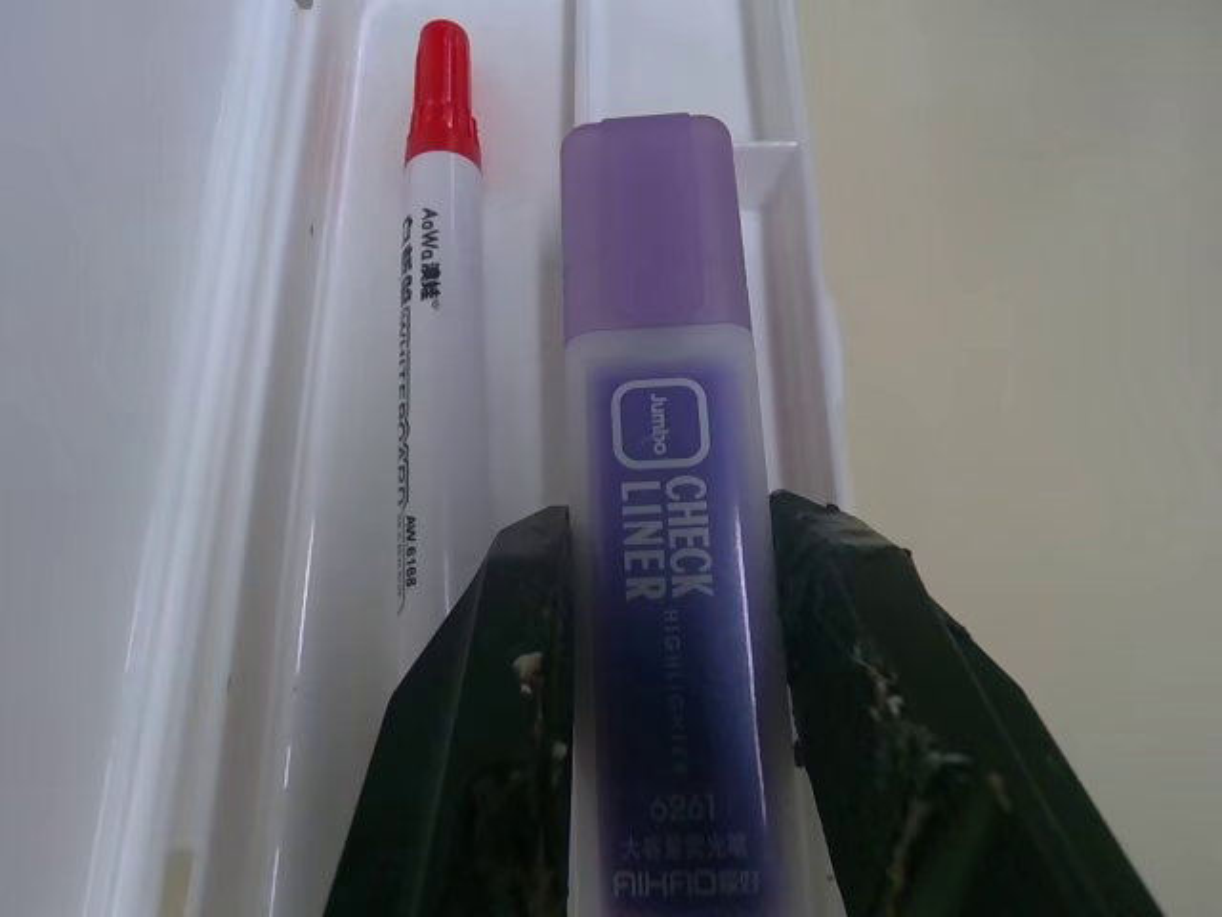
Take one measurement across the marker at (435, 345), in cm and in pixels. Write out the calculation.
Actual span ≈ 1.4 cm
Opposite edges: (400, 345), (482, 345)
Apparent span = 482 - 400 = 82 px
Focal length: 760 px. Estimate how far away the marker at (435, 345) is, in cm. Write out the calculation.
Distance = focal length * actual span / apparent span = 760 * 1.4 / 82 = 13.0 cm
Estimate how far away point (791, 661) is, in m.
0.08
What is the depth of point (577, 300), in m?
0.10
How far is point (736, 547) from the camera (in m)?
0.08
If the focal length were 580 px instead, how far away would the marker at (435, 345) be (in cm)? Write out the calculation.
Distance = focal length * actual span / apparent span = 580 * 1.4 / 82 = 9.9 cm
